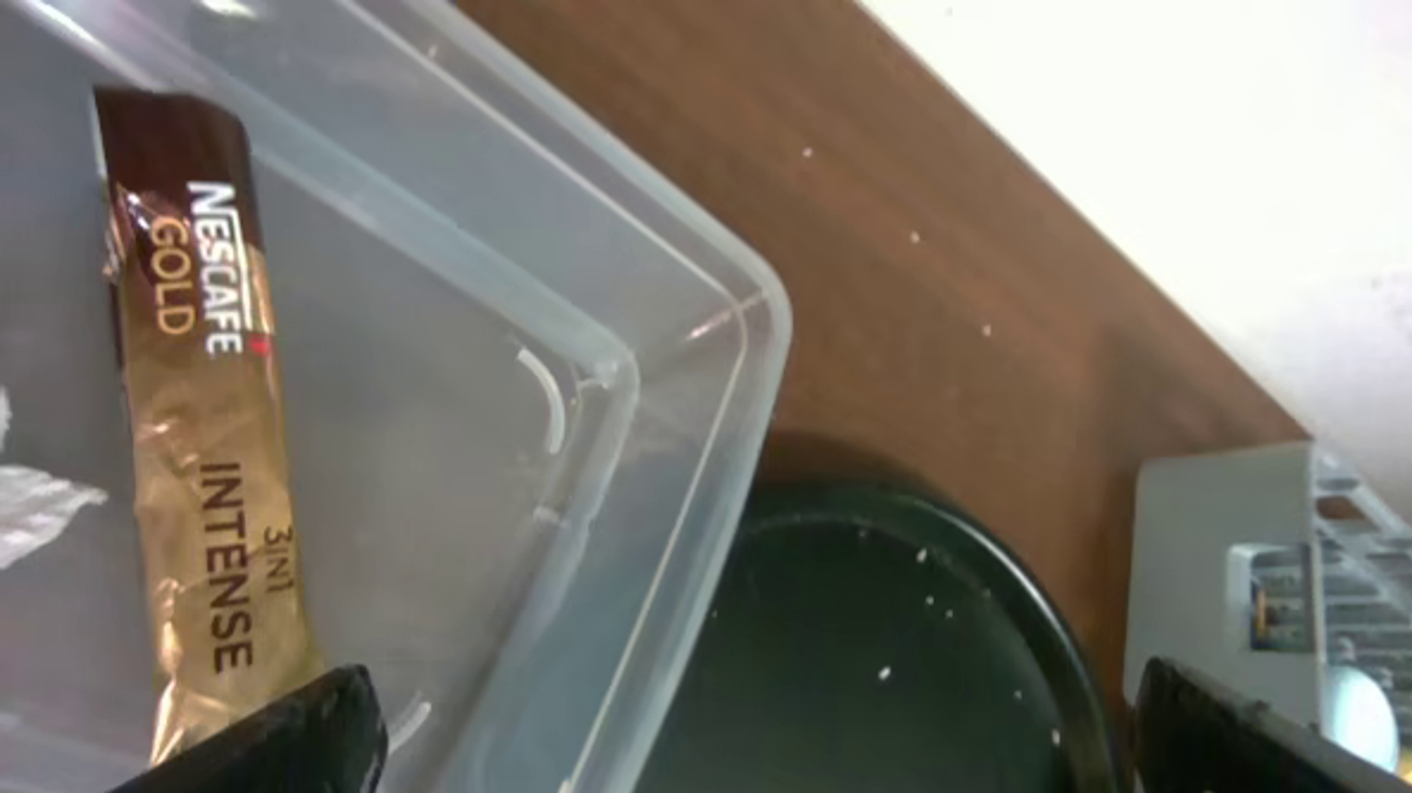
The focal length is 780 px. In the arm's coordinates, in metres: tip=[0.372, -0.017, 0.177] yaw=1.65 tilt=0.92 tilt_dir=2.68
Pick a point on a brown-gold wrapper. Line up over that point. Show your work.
Brown-gold wrapper: pixel (234, 644)
Where the gripper would land: (423, 675)
Error right in the image: about -0.052 m
Error up in the image: about 0.008 m
Image right, in the arm's axes = (cos(yaw), sin(yaw)) = (cos(1.65), sin(1.65)) = (-0.079, 0.997)
Image up, in the arm's axes = (-sin(yaw), cos(yaw)) = (-0.997, -0.079)
Move = error right * image right + error up * image up = -0.052 * (-0.079, 0.997) + 0.008 * (-0.997, -0.079) = (-0.004, -0.052) m
New position = tip + move = (0.372, -0.017) + (-0.004, -0.052) = (0.368, -0.069) m
Distance to move = sqrt((-0.004)^2 + (-0.052)^2) = 0.052 m
Lined up before moving (within 0.02 m)? 0.052 >= 0.02, so no
